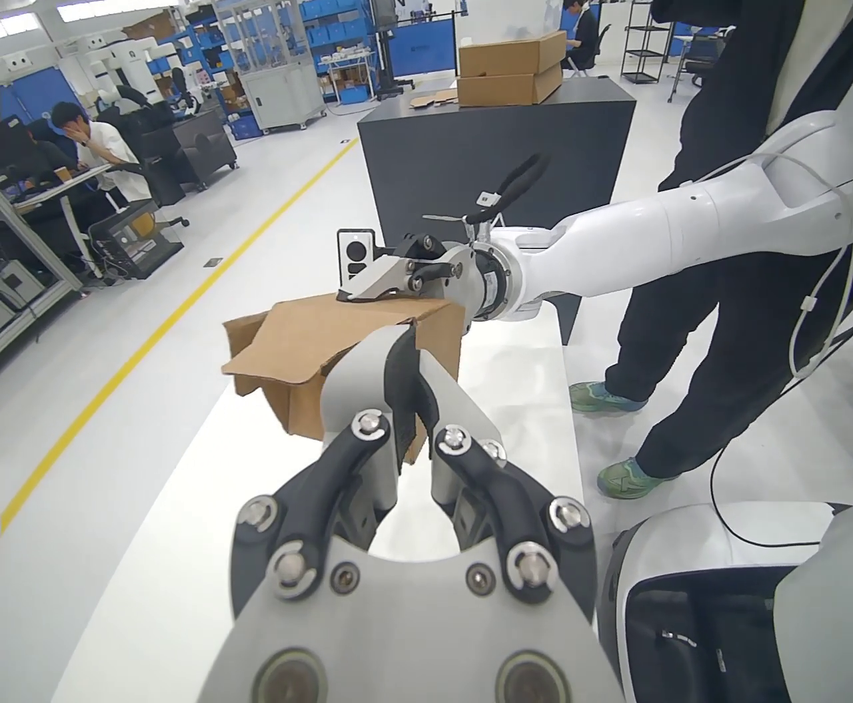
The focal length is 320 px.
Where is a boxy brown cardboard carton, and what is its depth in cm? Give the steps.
Position in the image: (520, 57)
Opposite edges: (510, 41), (516, 74)
Span in the image = sqrt((516 - 510)^2 + (74 - 41)^2) = 34 px
Actual span ≈ 7.2 cm
Depth = focal length * actual span / span in the image = 320 * 7.2 / 34 = 67.8 cm
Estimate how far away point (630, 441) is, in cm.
107.4
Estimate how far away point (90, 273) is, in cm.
236.6
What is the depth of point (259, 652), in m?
0.047
